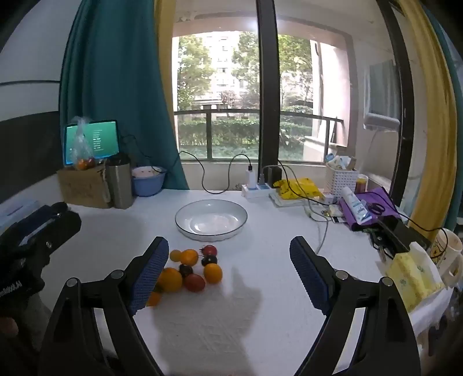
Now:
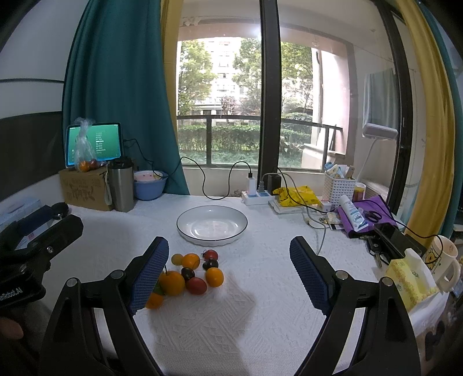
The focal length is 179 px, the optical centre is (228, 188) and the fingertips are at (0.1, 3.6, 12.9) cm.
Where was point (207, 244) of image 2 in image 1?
[205, 239]
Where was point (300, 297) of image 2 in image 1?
[302, 294]
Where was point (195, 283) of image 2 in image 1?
[193, 280]
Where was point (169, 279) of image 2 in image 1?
[166, 276]
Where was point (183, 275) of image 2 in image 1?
[181, 271]
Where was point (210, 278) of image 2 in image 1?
[208, 275]
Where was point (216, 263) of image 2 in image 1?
[215, 258]
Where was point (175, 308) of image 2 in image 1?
[172, 306]
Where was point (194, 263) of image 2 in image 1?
[192, 259]
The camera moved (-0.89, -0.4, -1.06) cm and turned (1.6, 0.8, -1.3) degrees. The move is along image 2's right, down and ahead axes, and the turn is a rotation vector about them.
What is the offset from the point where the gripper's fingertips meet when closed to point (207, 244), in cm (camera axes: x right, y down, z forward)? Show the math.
In image 1: (205, 239)
Lens distortion: small
Corrected for the turn = (205, 239) rotated by (-1.6, -0.8, 1.3) degrees = (201, 244)
Disparity in x = 201 - 207 = -6 px, too small to triangulate
Depth ≈ 37.1 cm
Right of the camera ≈ -4.7 cm
Down from the camera ≈ 12.0 cm
From the fingertips = (right, down, depth) - fingertips = (-4.7, 12.0, 37.1) - (0.1, 3.6, 12.9) = (-4.8, 8.4, 24.2) cm
Between the fingers? no
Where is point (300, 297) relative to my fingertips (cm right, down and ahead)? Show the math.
In image 1: (302, 294)
Lens distortion: too large to triangulate
Depth ≈ 24.2 cm
Right of the camera ≈ 12.1 cm
Down from the camera ≈ 18.4 cm
From the fingertips = (right, down, depth) - fingertips = (12.1, 18.4, 24.2) - (0.1, 3.6, 12.9) = (12.0, 14.8, 11.3) cm
Between the fingers? no
